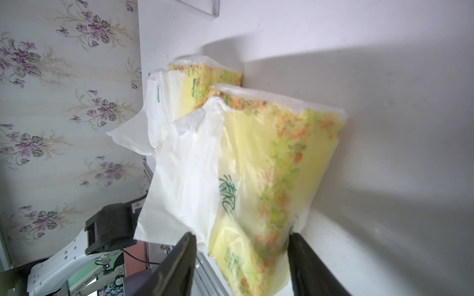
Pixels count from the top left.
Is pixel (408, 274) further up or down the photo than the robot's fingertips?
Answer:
Pixel (408, 274) is further down in the photo.
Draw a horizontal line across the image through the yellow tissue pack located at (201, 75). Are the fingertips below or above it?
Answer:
In the image, the fingertips are below the yellow tissue pack located at (201, 75).
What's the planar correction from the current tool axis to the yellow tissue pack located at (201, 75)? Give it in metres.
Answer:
It's 0.032 metres to the left and 0.076 metres up in the gripper's frame.
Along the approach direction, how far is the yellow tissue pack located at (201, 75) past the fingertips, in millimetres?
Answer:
Estimated 85 millimetres.
